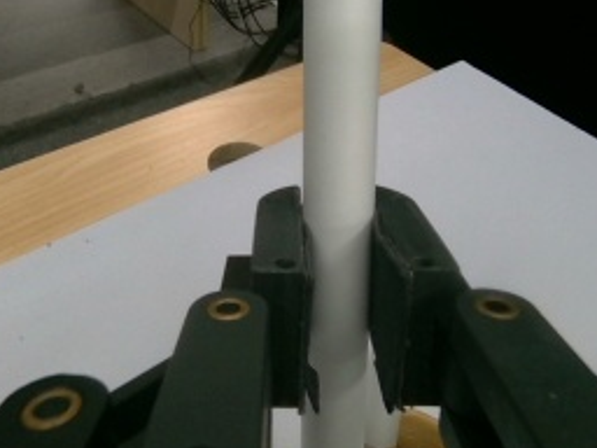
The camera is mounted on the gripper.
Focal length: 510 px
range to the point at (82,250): 27.7 centimeters
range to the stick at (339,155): 8.9 centimeters
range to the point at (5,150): 120.6 centimeters
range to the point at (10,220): 31.2 centimeters
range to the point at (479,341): 6.6 centimeters
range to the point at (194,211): 31.0 centimeters
